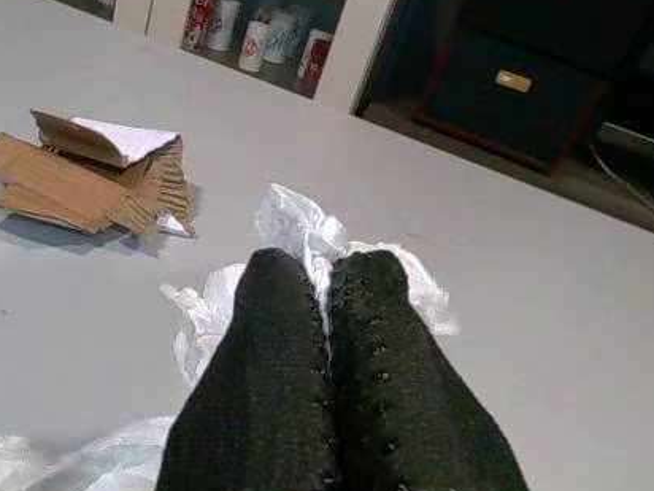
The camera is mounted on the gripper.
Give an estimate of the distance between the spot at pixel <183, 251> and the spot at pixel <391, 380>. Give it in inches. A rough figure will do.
10 in.

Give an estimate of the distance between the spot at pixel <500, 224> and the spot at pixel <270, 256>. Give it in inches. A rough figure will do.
17 in.

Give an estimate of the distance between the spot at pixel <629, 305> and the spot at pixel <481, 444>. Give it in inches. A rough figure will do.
17 in.

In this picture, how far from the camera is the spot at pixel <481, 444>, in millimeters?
65 mm.

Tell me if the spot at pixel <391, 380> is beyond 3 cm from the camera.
Yes.

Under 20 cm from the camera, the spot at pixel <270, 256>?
Yes.

